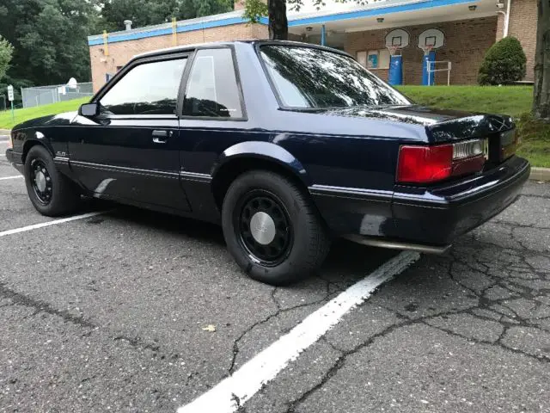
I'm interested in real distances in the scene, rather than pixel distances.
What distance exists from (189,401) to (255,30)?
869 inches

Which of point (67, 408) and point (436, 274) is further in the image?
point (436, 274)

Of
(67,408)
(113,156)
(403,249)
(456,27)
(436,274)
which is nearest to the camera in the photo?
(67,408)

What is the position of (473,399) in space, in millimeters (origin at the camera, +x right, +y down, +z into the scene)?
(867, 841, 2111)

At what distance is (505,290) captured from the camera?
320cm

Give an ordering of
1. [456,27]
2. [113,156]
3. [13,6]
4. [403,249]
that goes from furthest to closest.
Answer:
1. [13,6]
2. [456,27]
3. [113,156]
4. [403,249]

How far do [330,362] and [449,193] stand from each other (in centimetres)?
112

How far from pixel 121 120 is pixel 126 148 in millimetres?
254

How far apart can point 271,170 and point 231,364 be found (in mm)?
1323

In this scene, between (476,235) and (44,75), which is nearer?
(476,235)

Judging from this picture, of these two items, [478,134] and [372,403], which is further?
[478,134]

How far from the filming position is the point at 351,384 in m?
2.24

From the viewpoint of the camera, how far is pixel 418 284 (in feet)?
10.9

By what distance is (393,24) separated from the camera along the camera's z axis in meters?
21.6

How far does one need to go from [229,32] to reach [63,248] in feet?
68.3

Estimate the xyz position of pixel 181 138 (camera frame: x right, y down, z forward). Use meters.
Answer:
(-0.70, -0.51, 3.64)

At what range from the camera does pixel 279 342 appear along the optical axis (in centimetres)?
260

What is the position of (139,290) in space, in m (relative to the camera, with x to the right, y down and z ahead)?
(-0.92, 0.57, 3.30)

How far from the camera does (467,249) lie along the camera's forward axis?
13.0 feet

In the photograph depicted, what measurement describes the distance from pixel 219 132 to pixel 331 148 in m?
0.91

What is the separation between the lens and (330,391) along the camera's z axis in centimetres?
219

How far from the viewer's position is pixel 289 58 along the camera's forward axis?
3.62 m

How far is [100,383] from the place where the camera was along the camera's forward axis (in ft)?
7.47
